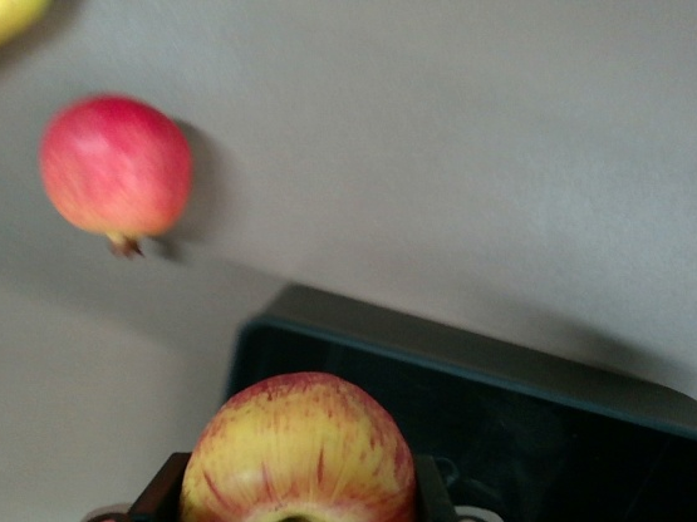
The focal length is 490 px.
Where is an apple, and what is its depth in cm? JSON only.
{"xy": [297, 483], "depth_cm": 12.2}
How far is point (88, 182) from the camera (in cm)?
24.3
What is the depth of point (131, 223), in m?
0.260
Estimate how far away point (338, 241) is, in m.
0.317
